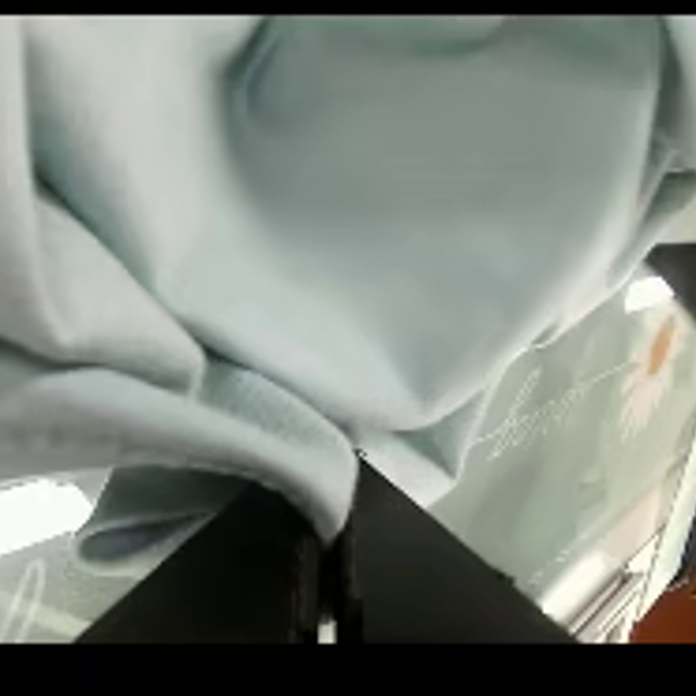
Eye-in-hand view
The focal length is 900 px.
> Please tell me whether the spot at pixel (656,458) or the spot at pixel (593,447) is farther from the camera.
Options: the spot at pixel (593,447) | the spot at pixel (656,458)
the spot at pixel (656,458)
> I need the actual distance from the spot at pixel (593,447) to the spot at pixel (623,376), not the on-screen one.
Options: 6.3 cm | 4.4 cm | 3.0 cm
4.4 cm
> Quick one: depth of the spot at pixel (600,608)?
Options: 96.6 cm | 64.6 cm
64.6 cm
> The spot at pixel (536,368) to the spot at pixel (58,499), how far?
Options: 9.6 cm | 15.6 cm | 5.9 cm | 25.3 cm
25.3 cm
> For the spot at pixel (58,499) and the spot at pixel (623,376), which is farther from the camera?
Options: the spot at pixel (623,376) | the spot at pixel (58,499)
the spot at pixel (623,376)
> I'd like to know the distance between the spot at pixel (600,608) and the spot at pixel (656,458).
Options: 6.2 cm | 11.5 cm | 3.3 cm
11.5 cm
